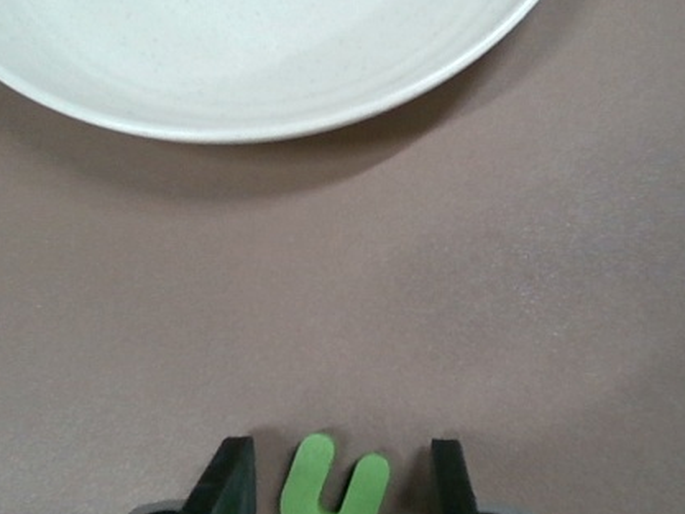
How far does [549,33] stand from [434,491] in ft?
0.424

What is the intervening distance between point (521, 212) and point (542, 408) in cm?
5.1

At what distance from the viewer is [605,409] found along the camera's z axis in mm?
156

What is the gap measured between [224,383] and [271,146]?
2.55 inches

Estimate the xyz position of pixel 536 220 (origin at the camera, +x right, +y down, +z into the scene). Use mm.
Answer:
(52, -10, 168)

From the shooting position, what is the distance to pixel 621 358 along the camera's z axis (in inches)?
6.22

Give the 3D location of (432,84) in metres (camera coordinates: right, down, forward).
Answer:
(0.022, -0.041, 0.151)

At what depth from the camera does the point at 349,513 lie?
5.83 inches

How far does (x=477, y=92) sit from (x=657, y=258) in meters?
0.067

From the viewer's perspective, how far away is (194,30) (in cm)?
18.4

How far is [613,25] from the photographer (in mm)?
179

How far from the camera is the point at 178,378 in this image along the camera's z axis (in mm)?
164

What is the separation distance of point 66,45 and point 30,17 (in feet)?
0.042

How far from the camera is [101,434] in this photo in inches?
6.40

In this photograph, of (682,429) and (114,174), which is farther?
(114,174)

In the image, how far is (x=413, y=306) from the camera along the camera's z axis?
165 mm

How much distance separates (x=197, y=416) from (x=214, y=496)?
0.108 ft

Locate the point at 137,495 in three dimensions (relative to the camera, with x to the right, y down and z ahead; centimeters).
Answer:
(-5.0, 5.8, 15.9)

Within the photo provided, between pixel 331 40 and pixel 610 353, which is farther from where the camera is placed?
pixel 331 40

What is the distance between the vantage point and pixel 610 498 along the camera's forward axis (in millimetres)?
151
